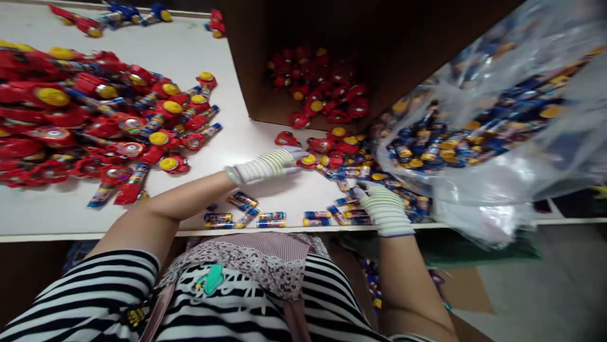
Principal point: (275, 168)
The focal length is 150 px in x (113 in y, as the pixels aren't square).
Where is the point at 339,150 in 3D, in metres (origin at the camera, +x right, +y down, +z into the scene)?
(0.189, -0.069, 0.441)

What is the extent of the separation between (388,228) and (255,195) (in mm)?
309

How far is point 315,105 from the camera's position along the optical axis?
18.07 inches

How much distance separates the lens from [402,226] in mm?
276

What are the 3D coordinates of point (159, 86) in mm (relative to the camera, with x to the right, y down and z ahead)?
(-334, -311, 430)

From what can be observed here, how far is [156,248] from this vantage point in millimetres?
225

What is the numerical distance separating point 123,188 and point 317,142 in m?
0.524

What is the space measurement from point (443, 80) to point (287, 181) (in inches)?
17.28

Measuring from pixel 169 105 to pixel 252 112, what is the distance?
0.218 m

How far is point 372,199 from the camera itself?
315mm

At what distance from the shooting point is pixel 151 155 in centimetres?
38.3

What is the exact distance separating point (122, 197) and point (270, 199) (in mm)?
343

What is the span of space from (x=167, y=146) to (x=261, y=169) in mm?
268

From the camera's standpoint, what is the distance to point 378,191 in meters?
0.318

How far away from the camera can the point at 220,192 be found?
0.940 ft

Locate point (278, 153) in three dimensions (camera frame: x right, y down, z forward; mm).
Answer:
(5, -42, 328)

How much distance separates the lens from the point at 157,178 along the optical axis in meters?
0.410

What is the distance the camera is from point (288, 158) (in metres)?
0.320
